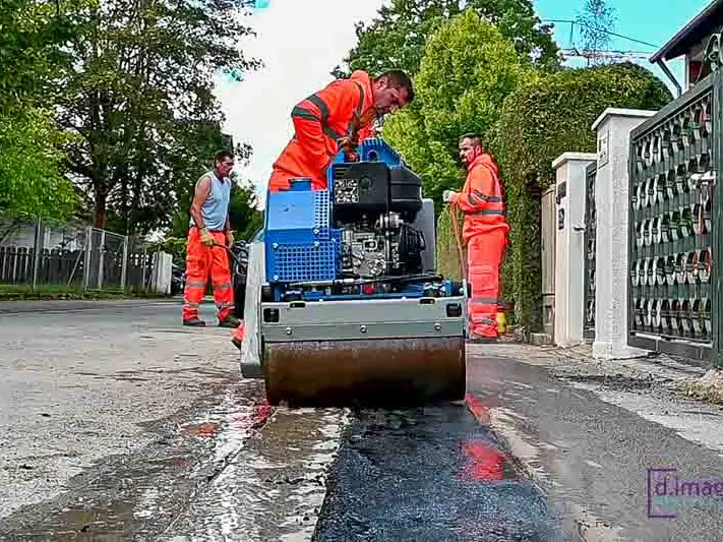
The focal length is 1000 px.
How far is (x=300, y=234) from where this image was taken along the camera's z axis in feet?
18.2

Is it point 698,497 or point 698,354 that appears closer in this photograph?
point 698,497

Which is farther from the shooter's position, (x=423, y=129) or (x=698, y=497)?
(x=423, y=129)

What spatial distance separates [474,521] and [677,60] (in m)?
21.4

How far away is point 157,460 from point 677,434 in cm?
240

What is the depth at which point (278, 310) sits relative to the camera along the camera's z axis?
5276 mm

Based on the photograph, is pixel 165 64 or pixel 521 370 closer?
pixel 521 370

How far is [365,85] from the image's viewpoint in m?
6.54

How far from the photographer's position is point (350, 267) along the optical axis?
5.68 meters

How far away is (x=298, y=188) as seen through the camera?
5.72m

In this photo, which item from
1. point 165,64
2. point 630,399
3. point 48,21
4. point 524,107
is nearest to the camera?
point 630,399

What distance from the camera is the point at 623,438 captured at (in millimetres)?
4570

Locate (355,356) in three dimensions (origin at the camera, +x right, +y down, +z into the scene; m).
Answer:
(-0.03, 0.45, 5.31)

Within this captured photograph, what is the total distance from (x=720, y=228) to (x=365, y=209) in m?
2.17

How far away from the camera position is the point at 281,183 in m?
6.49

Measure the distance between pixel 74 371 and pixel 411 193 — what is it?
113 inches

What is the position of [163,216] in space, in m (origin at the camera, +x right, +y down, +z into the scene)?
(-7.71, -2.14, 38.86)

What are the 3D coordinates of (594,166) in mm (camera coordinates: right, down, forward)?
(2245, -1010, 9603)

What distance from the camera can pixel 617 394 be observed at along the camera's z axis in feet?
20.7

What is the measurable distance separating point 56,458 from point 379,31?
4742 centimetres

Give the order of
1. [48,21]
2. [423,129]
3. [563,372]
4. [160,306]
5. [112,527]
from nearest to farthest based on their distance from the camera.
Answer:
1. [112,527]
2. [563,372]
3. [48,21]
4. [160,306]
5. [423,129]

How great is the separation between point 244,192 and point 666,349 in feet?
125

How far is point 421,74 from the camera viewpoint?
30.0 m
